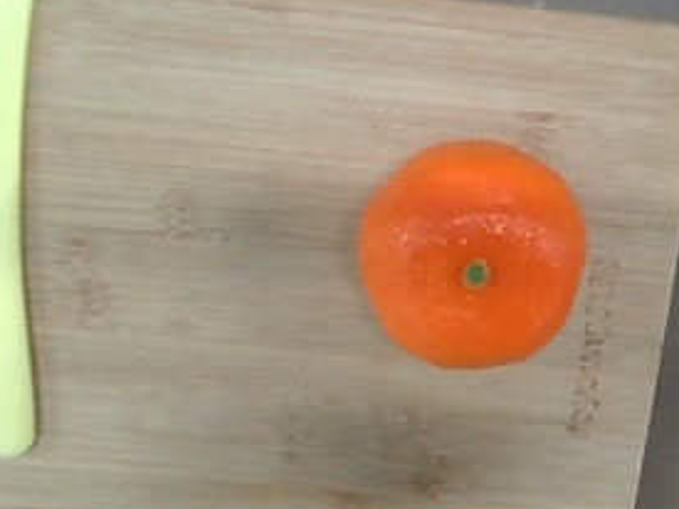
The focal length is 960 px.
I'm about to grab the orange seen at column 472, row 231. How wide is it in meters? 0.070 metres
